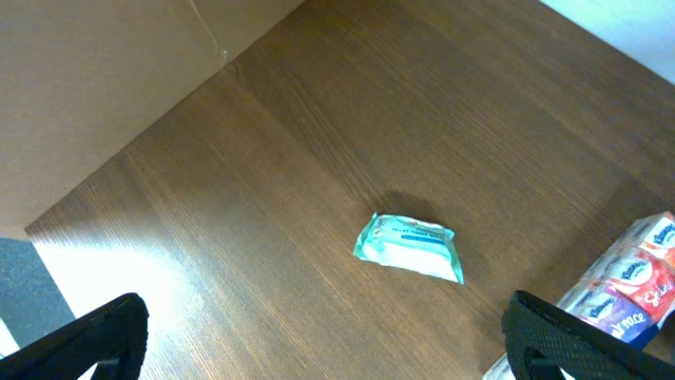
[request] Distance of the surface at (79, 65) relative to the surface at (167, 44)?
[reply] 0.105 meters
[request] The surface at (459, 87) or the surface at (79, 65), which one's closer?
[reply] the surface at (79, 65)
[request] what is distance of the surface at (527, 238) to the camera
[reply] 0.424 meters
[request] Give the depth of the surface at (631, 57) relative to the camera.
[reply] 0.479 meters
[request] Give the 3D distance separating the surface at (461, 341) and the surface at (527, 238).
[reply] 0.151 meters
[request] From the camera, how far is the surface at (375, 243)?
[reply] 0.390 meters
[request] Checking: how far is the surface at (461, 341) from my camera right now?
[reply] 0.398 meters
